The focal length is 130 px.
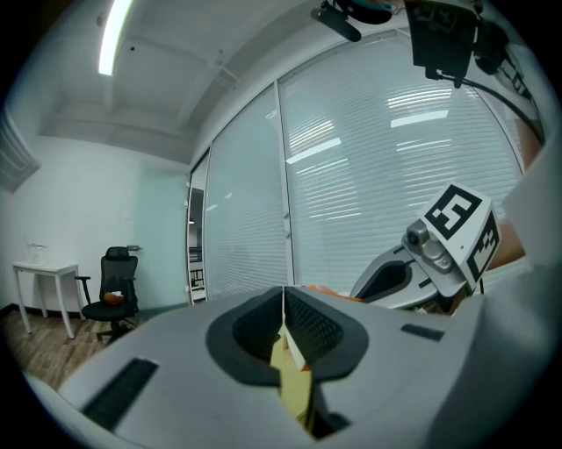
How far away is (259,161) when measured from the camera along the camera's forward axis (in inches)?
30.58

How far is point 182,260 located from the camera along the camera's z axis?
1793 millimetres

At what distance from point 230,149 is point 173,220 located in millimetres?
1554

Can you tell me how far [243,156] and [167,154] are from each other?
193.1 cm

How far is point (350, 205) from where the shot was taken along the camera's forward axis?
44.5cm

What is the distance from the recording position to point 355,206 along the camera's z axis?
435mm

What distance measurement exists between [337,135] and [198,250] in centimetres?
268.8

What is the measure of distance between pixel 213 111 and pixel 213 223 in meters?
1.953

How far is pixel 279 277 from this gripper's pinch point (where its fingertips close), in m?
0.543

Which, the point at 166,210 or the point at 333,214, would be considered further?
the point at 166,210

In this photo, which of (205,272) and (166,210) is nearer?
(205,272)

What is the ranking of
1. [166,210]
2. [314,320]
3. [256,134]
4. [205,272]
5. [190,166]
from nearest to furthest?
[314,320]
[256,134]
[205,272]
[166,210]
[190,166]

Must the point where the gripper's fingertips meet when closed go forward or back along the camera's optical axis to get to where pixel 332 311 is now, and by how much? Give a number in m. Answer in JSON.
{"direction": "back", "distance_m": 0.049}

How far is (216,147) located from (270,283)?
1491 millimetres

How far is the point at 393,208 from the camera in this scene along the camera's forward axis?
35.3 cm

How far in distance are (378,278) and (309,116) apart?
0.771 m

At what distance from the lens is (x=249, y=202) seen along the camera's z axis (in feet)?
2.620

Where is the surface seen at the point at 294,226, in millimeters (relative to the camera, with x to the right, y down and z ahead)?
(61, 18, 583)

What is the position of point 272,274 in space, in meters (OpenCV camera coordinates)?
(-0.041, 0.264, 0.640)

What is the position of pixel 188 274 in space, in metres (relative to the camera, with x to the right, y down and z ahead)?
(-1.504, 0.839, 1.821)

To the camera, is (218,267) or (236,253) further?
(218,267)

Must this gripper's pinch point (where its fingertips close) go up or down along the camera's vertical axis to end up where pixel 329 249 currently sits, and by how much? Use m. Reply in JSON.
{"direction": "down", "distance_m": 0.049}

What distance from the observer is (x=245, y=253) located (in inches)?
30.97

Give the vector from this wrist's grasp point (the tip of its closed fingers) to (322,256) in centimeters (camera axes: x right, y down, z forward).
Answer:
(15.6, 7.9, 38.6)

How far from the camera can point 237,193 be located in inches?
35.26

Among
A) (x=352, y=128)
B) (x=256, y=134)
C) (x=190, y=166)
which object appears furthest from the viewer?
(x=190, y=166)

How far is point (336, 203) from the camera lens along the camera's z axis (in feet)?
1.570
